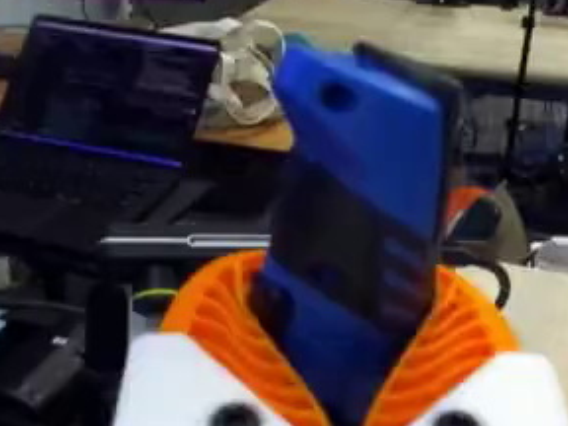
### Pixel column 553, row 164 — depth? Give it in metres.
Along the camera's viewing axis, pixel column 553, row 164 is 2.94 m out.

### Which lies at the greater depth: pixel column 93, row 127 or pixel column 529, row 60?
As for pixel column 93, row 127 and pixel column 529, row 60, the farther away is pixel column 529, row 60.

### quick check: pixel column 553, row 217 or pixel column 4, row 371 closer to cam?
Looking at pixel column 553, row 217 and pixel column 4, row 371, what sits nearer the lens is pixel column 4, row 371.

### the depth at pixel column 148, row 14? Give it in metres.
The camera sees pixel column 148, row 14 at a depth of 2.14 m.

